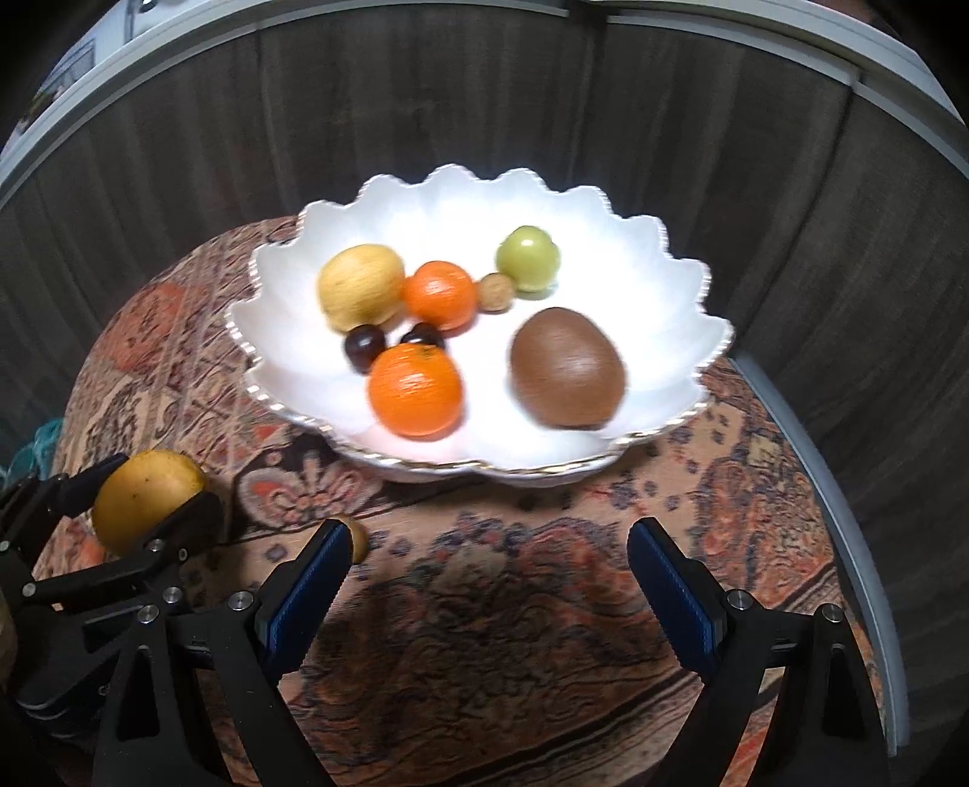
Scanning the image from right to left, is the lemon at (358,288) passed before the brown kiwi at (567,370)?
=> no
If the brown kiwi at (567,370) tows the lemon at (358,288) behind it, which way is the pair heading in the image, right or left?
=> right
